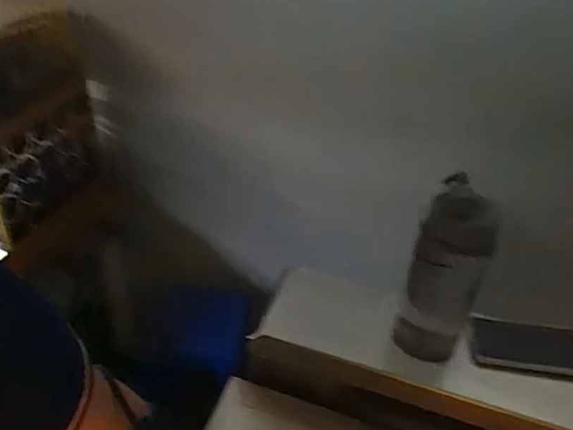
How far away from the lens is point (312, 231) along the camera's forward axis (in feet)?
4.834

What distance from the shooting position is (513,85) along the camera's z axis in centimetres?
81.2

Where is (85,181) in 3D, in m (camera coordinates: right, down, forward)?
(-0.593, -0.098, 1.464)

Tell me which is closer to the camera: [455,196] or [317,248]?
[455,196]

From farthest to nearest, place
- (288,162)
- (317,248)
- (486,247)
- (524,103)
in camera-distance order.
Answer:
(317,248)
(288,162)
(524,103)
(486,247)

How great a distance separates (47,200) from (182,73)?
54.7 centimetres

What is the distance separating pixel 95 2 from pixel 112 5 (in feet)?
0.189

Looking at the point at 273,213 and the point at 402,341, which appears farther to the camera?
the point at 273,213

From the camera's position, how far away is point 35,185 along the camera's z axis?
1.318 m

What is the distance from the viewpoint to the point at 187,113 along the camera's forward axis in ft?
4.592

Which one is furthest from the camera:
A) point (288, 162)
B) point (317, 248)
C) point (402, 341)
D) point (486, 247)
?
point (317, 248)

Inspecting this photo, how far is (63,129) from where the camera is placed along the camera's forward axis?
4.480 ft

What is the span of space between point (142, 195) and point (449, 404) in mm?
1172

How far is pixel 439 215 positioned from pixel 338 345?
0.231 metres

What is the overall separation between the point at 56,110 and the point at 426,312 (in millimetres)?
1126

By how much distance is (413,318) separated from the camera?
0.721 meters

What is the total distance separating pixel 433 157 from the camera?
105.7 centimetres

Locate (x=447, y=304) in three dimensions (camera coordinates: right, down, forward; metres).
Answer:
(0.224, 0.124, 0.700)

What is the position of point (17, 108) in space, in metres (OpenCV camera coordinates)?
(-0.704, -0.280, 1.291)

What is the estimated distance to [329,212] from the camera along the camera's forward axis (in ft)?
4.636

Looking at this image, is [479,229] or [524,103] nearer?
[479,229]

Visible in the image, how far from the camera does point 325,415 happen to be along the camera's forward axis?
2.372 feet

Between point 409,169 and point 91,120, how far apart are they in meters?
0.927
